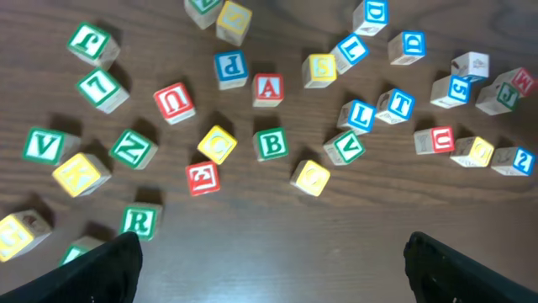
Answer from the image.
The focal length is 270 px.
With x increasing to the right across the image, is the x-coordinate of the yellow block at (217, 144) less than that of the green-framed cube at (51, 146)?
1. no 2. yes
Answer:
1
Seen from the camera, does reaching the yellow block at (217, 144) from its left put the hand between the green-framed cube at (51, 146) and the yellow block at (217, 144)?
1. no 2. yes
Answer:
2
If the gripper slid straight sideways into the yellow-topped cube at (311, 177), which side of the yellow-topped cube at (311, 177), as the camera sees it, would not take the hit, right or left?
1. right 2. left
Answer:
1
